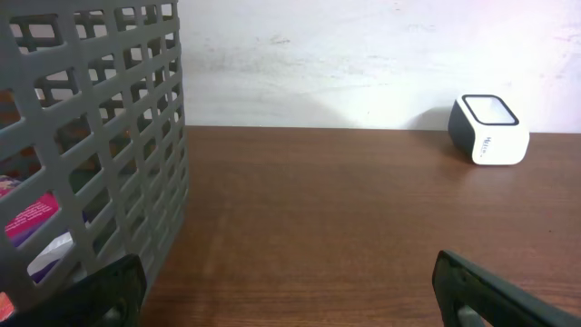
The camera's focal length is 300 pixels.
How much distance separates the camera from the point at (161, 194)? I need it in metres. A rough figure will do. 0.25 metres
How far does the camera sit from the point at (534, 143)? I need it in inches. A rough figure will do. 22 inches
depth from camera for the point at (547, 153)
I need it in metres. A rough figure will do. 0.53 metres
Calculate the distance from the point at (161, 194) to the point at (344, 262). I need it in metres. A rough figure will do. 0.20 metres
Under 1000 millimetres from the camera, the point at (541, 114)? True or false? true
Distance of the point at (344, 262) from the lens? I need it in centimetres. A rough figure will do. 31 centimetres
